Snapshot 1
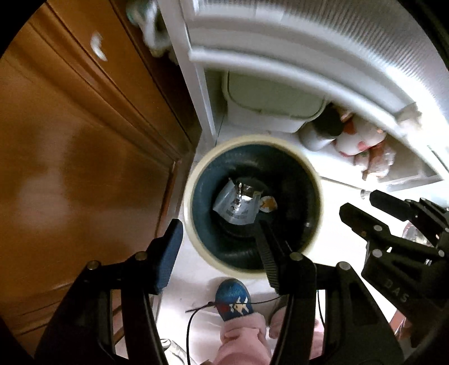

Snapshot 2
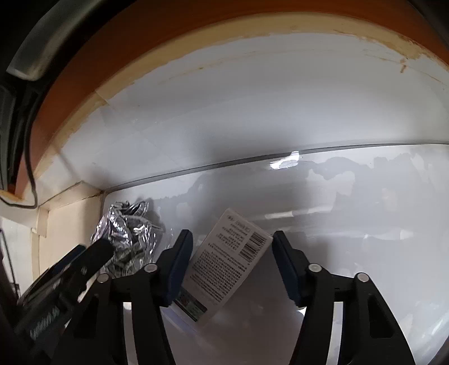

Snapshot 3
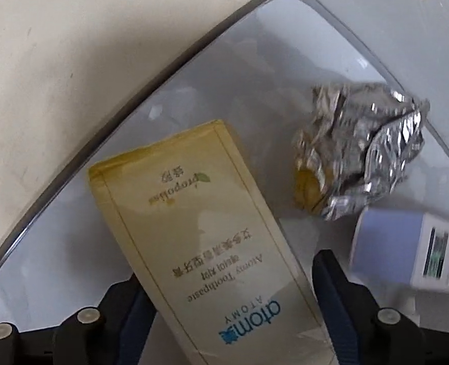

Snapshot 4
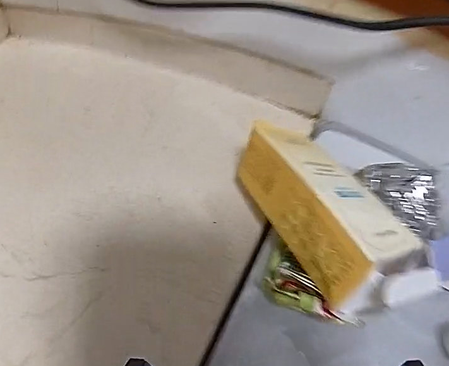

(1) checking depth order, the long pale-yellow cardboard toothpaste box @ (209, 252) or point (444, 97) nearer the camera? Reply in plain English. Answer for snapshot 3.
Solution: The long pale-yellow cardboard toothpaste box @ (209, 252), I think.
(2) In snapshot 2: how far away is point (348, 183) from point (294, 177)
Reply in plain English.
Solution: Around 6 centimeters.
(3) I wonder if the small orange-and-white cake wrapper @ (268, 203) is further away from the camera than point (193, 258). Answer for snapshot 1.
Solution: No
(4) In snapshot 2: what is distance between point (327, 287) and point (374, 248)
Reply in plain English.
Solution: They're about 11 centimeters apart.
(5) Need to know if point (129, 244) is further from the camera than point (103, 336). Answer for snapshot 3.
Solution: Yes
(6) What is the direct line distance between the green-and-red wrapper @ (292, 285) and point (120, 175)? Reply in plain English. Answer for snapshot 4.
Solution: It comes to 16 centimeters.
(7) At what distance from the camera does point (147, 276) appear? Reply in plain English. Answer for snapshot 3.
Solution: Its depth is about 10 centimeters.
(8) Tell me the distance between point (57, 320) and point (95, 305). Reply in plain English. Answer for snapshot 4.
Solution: About 3 centimeters apart.
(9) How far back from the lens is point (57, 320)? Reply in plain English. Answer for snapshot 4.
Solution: Looks like 23 centimeters.
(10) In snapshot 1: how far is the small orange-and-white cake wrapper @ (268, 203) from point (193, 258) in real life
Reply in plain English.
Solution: I'd say 30 centimeters.
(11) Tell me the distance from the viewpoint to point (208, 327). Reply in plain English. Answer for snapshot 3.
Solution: I'd estimate 10 centimeters.
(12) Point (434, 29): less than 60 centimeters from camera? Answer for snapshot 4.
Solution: Yes
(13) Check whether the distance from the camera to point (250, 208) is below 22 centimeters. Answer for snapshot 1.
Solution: No
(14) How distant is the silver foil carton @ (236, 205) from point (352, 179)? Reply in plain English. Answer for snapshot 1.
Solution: Estimated: 38 centimeters.
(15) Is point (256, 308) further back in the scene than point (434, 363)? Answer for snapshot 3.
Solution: Yes
